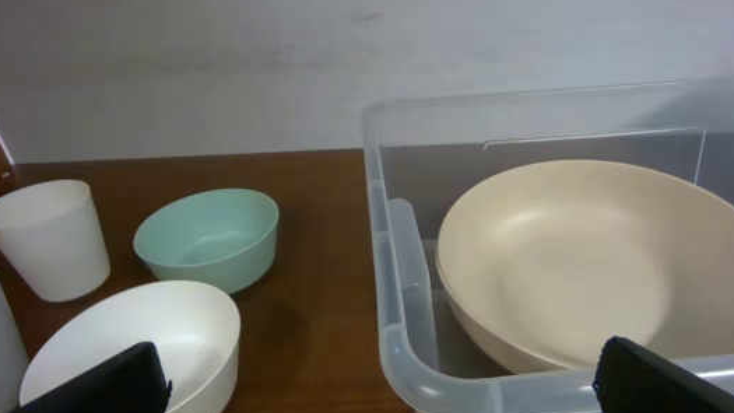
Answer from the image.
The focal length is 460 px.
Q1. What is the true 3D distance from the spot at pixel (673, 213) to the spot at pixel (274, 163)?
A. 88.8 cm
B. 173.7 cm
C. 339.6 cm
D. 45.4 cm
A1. D

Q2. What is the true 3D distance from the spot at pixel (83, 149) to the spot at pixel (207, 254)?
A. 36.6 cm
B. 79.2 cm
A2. A

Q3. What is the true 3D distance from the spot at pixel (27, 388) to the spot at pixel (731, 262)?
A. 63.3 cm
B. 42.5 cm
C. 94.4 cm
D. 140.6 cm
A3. B

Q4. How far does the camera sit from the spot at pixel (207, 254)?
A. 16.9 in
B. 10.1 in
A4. A

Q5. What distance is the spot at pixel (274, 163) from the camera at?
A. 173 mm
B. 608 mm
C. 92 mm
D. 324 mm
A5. B

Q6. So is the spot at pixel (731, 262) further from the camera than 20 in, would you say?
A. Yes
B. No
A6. B

